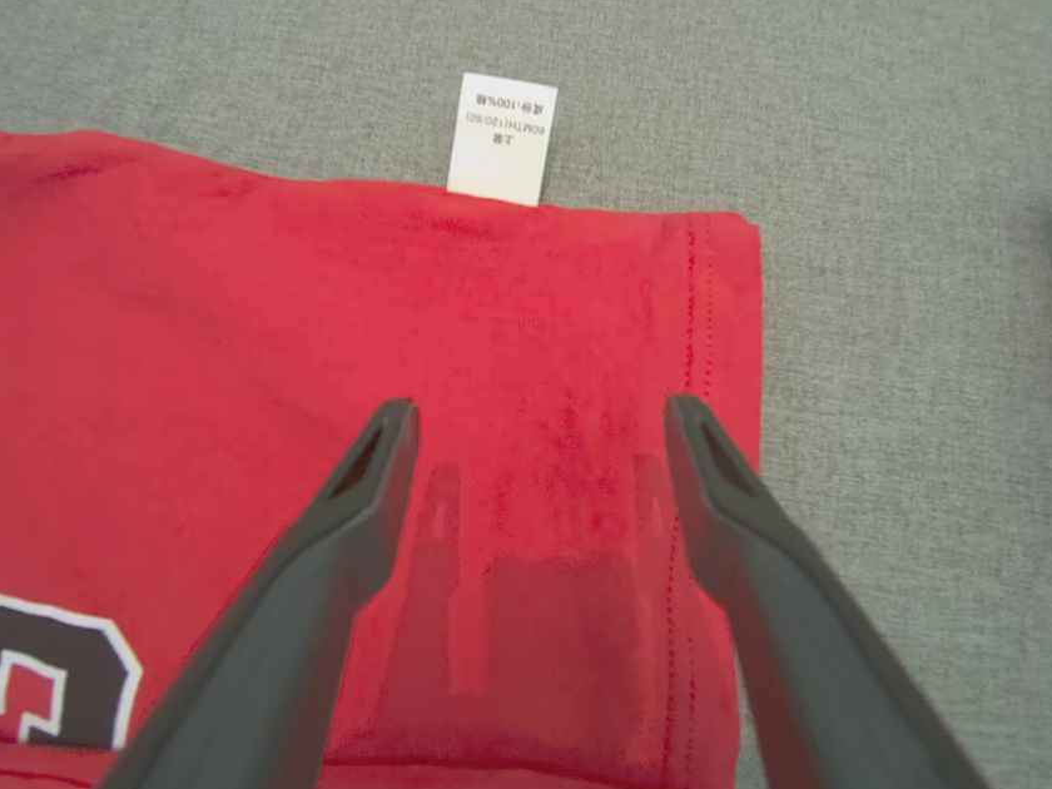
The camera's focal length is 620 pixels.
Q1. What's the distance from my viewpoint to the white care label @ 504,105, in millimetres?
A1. about 165 mm

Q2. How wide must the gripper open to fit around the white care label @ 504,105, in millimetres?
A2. about 25 mm

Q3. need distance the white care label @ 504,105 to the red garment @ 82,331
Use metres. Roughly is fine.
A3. about 0.13 m

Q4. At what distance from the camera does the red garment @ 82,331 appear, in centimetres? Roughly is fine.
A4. about 16 cm

